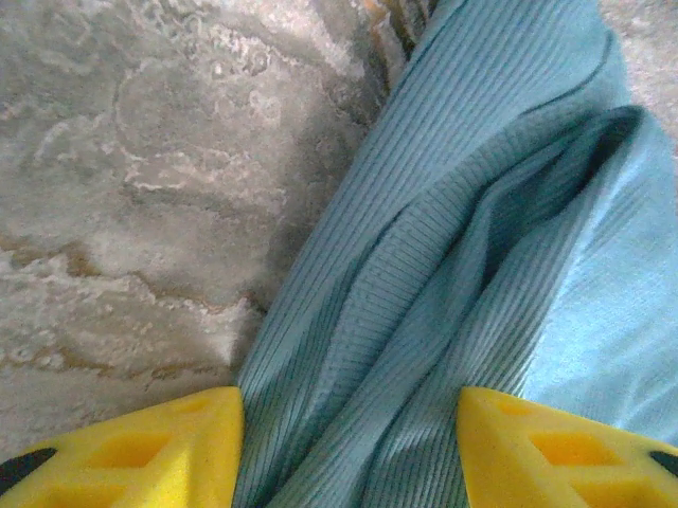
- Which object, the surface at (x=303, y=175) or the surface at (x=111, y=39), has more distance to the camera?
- The surface at (x=303, y=175).
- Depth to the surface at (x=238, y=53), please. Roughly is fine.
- About 0.07 metres.
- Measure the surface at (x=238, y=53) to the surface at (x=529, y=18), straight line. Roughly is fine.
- About 0.06 metres.
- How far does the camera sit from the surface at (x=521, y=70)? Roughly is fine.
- About 0.08 metres.
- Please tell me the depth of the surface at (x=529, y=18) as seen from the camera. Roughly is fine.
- About 0.08 metres.
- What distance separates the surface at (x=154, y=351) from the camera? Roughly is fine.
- About 0.08 metres.
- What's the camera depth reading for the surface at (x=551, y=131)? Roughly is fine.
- About 0.10 metres.
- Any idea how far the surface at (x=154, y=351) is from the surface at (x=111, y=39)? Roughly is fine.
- About 0.06 metres.
